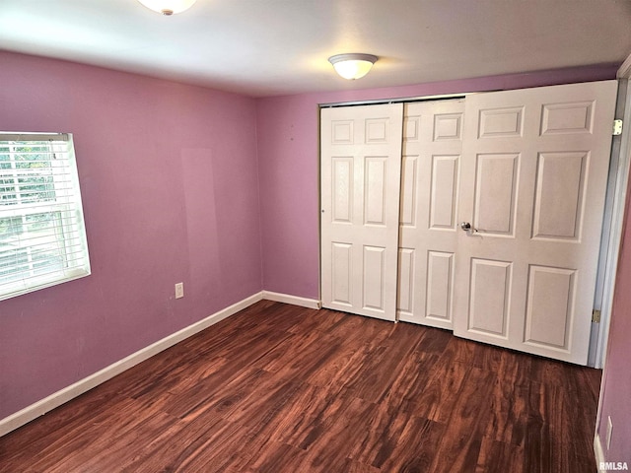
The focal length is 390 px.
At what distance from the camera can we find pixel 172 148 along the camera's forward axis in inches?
122

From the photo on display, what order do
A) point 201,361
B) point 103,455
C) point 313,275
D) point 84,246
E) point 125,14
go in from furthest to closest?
point 313,275
point 201,361
point 84,246
point 103,455
point 125,14

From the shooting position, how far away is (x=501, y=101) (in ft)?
9.47

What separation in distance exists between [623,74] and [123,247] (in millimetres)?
3521

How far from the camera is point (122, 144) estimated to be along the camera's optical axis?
2.73 metres

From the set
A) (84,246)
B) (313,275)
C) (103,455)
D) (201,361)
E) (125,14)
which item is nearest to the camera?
(125,14)

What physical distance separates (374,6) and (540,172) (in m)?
1.94

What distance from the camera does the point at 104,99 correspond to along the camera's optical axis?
259 cm

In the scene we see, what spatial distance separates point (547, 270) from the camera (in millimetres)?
2895

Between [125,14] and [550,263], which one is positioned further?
[550,263]

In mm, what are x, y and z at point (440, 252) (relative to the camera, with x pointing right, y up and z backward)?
(1091, -142, -3428)

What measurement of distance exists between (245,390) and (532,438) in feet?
5.71

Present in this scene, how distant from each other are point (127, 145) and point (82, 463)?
197 cm

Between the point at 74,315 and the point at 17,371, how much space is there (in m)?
0.41

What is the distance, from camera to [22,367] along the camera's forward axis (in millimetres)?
2287

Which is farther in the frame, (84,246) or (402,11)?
(84,246)

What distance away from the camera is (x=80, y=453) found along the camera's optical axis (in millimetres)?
2078

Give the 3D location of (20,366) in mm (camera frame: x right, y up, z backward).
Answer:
(-1715, -753, -2275)

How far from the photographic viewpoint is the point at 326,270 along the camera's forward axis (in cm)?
399

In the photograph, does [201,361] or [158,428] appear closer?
[158,428]

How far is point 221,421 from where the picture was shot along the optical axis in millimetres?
2332

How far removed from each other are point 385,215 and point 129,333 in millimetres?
2325

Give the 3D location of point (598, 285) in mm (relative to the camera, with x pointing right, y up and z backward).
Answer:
(1994, -343, -2756)
